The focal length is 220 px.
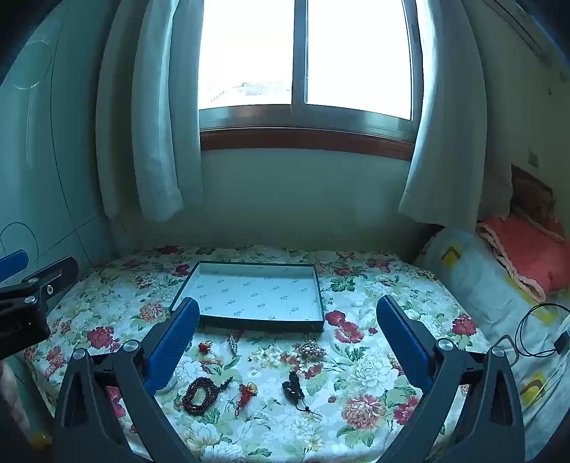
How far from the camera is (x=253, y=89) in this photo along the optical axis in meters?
0.72

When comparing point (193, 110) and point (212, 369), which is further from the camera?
point (193, 110)

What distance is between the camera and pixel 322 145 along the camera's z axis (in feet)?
2.26

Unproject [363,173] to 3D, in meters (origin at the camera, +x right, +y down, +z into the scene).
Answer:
(0.273, -0.234, 0.735)

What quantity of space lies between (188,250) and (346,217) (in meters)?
0.60

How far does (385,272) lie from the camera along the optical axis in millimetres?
631

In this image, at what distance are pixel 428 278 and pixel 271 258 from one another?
509 mm

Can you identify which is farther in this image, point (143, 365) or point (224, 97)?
point (224, 97)

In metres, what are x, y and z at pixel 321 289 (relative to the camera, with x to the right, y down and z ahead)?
(0.088, 0.131, 0.548)

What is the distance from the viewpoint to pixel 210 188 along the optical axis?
74.1 centimetres

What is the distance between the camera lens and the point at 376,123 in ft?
2.45

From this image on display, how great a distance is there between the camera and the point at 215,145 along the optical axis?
2.219ft

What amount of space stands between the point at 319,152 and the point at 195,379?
725mm

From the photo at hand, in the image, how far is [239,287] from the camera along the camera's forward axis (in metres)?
0.55

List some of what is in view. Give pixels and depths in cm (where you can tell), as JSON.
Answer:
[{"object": "gold brooch", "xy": [311, 349], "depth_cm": 36.4}, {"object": "small red charm", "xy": [203, 347], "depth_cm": 36.2}, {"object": "pink blanket", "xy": [527, 253]}, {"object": "red tassel charm", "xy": [246, 391], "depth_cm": 28.2}, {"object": "silver clip", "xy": [233, 342], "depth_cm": 38.0}, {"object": "dark red bead bracelet", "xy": [200, 390]}]

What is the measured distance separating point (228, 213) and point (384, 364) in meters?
0.69

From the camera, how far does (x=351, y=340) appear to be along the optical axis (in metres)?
0.40

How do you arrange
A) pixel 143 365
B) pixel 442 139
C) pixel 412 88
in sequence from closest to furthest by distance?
pixel 143 365
pixel 442 139
pixel 412 88
